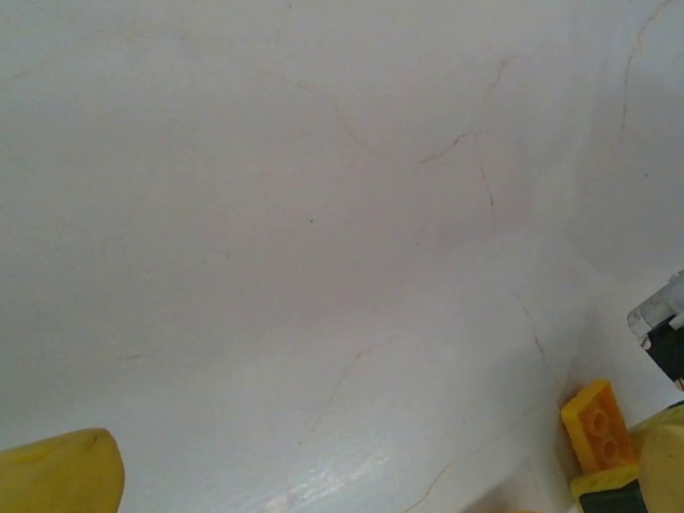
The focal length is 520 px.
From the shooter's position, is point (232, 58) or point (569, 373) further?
point (569, 373)

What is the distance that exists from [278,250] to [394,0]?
0.424 feet

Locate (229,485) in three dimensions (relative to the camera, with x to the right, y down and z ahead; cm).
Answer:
(-3.7, 7.7, 17.4)

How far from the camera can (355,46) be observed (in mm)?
220

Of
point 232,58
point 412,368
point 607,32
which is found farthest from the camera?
point 607,32

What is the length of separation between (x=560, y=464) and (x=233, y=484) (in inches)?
6.60

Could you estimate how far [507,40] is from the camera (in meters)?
0.268

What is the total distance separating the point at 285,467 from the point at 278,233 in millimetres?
84

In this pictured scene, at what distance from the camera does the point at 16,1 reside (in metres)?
0.161

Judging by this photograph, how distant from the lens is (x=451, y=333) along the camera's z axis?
22.8 cm

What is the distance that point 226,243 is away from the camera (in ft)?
0.601

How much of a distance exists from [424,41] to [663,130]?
0.205 metres

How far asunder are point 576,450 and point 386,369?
0.119m

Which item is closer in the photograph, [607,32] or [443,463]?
[443,463]

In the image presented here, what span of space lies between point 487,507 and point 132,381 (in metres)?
0.162

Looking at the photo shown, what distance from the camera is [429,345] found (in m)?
0.221

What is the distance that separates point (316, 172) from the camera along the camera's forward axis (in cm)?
20.4

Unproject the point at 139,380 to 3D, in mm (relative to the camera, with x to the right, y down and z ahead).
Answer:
(-63, 39, 165)

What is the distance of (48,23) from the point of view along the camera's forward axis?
0.164 metres

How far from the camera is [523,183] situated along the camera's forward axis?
0.858 feet

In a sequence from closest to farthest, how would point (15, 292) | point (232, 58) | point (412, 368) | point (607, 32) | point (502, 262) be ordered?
point (15, 292) < point (232, 58) < point (412, 368) < point (502, 262) < point (607, 32)

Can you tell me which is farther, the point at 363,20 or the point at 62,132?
the point at 363,20

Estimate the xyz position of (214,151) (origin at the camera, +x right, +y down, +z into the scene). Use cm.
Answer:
(-4.4, -3.7, 18.5)
